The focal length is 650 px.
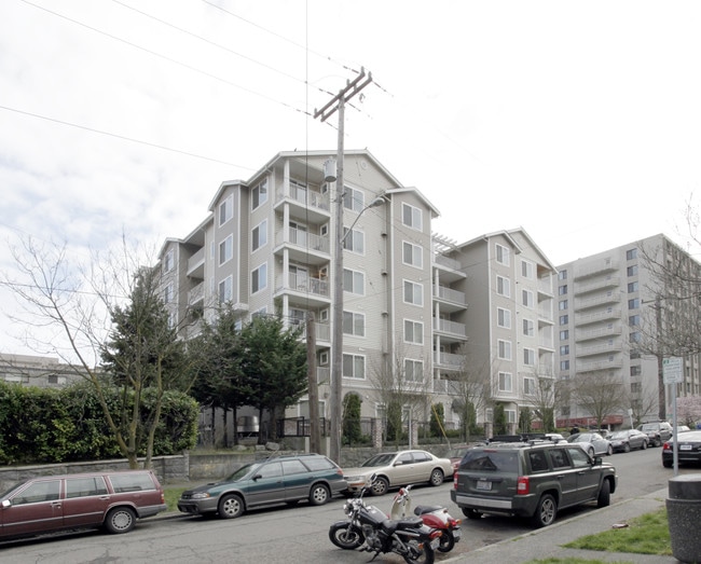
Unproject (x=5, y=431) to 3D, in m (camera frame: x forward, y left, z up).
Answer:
(19.88, 10.57, -4.60)

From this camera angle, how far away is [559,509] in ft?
41.4

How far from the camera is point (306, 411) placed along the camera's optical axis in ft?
116

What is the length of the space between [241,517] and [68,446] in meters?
8.38

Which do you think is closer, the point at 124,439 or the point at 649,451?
the point at 124,439

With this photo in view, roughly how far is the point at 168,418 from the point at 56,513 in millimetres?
10483

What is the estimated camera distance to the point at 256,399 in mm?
29312

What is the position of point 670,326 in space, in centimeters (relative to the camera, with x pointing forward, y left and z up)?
(1502, -742, -103)

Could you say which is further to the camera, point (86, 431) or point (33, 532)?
point (86, 431)

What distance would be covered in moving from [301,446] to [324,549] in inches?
687

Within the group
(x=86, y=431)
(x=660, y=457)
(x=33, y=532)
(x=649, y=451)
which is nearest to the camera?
(x=33, y=532)

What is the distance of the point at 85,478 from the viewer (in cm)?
1405

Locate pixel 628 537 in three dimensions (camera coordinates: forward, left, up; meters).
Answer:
(9.69, -4.15, -3.82)

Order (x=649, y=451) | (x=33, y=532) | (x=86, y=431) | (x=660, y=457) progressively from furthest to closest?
(x=649, y=451) > (x=660, y=457) > (x=86, y=431) > (x=33, y=532)

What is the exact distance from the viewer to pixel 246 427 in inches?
1351

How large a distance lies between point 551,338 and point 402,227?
2256 centimetres

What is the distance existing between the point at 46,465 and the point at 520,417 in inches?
1347

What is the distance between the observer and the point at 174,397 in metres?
23.8

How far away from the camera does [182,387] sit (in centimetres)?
2603

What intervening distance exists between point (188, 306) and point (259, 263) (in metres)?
15.7

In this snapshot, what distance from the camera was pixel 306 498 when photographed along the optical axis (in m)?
17.0

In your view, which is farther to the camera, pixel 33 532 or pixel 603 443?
pixel 603 443

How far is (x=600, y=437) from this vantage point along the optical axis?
31.7 meters
